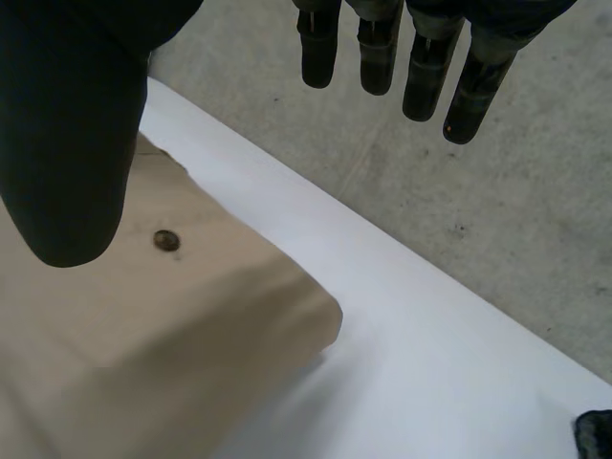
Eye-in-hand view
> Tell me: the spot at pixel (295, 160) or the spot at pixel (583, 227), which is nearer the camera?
The spot at pixel (583, 227)
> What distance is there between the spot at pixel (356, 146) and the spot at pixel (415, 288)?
28.6 centimetres
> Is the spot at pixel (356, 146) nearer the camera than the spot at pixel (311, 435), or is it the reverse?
The spot at pixel (311, 435)
